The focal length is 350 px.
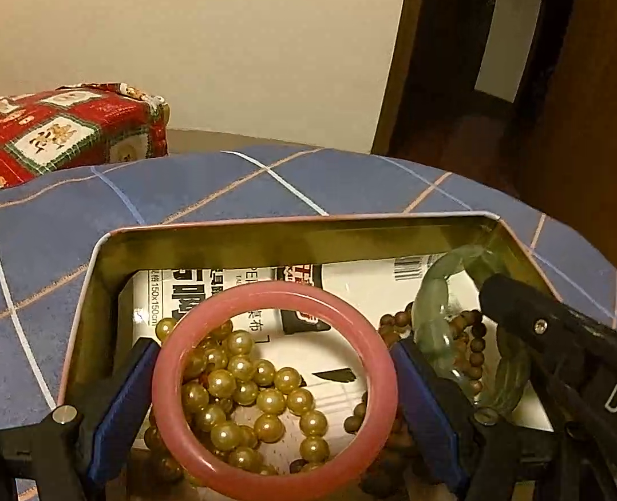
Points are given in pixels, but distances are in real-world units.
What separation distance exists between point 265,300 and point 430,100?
2.702m

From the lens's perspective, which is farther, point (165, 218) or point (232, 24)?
point (232, 24)

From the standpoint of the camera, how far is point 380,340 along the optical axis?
11.6cm

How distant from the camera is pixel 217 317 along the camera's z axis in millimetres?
117

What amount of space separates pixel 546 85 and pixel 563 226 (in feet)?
9.969

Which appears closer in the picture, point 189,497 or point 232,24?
point 189,497

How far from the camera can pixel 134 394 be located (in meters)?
0.084

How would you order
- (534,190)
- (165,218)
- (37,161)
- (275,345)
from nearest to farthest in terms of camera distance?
(275,345) < (165,218) < (37,161) < (534,190)

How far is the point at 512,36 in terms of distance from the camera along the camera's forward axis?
215.7 cm

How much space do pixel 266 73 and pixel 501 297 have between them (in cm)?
121.7

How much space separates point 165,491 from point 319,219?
0.413 ft

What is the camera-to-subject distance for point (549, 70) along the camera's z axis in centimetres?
216.6

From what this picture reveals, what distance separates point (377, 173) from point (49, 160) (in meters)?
0.279

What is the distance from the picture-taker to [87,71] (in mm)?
1071

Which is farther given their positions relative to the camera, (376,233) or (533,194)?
(533,194)

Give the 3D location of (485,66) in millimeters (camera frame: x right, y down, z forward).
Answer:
(1524, -1522, 2392)

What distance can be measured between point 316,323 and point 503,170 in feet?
6.529

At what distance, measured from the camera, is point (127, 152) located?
0.365 metres

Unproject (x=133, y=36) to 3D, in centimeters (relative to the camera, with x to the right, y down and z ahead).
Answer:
(-62.1, -79.1, 99.7)

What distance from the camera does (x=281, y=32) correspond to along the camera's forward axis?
1.021 metres

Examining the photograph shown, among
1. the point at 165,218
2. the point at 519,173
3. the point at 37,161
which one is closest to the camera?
the point at 165,218

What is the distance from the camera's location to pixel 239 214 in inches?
8.05

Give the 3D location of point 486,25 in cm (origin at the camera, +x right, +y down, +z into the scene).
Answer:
(147.9, -177.4, 213.1)
